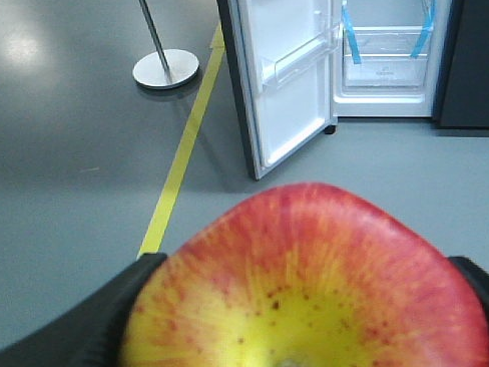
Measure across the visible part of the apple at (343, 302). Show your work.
Real span ≈ 6.3 cm
Edges: (135, 302), (479, 302)
Span in the image = 479 - 135 = 344 px
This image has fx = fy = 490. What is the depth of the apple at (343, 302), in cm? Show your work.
Depth = focal length * real span / span in the image = 490 * 6.3 / 344 = 9.0 cm
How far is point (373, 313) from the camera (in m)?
0.086
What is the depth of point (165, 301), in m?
0.089
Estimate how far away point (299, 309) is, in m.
0.088
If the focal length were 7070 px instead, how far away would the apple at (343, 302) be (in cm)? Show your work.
Depth = focal length * real span / span in the image = 7070 * 6.3 / 344 = 129.5 cm
